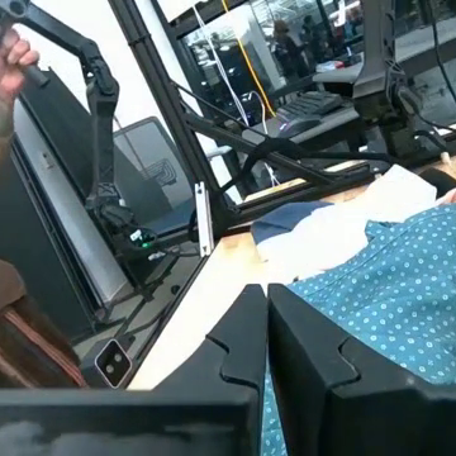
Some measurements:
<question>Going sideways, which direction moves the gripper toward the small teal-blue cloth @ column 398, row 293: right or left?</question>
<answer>right</answer>
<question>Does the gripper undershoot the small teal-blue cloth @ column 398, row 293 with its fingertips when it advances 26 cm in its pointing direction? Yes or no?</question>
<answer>no</answer>
